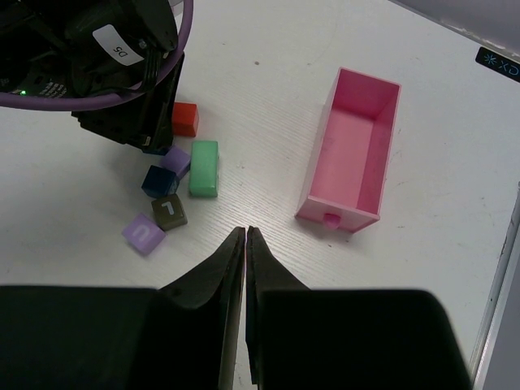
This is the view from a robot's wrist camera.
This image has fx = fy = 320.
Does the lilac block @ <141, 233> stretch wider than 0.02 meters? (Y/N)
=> Y
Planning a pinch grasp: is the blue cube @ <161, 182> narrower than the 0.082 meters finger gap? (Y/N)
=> Y
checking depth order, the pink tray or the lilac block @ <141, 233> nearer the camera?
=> The lilac block
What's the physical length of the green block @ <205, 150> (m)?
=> Approximately 0.06 meters
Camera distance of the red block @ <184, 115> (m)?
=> Approximately 0.37 meters
